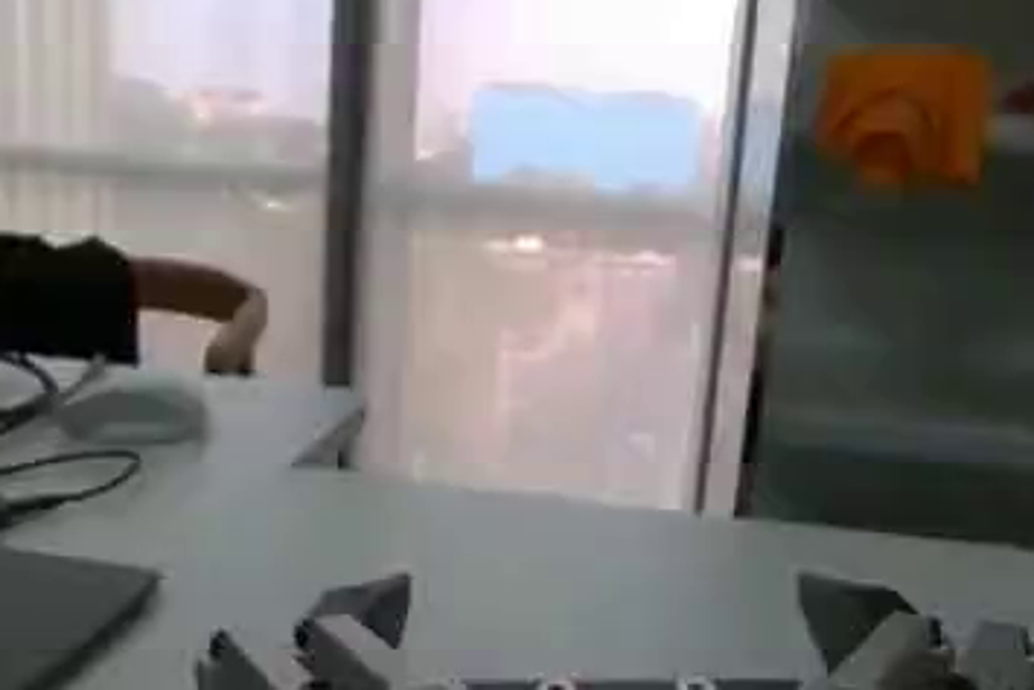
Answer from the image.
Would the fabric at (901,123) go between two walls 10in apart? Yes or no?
Yes
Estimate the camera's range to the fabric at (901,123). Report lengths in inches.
41.3in
